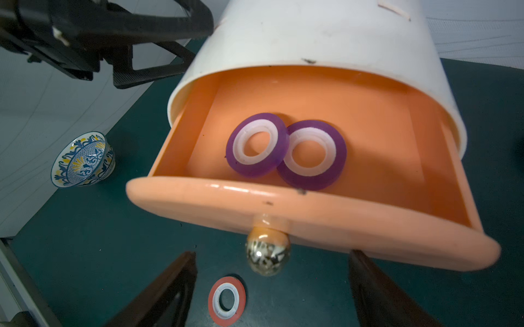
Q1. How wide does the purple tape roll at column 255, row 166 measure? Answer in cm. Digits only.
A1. 4.8

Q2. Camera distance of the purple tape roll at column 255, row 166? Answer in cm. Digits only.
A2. 12.8

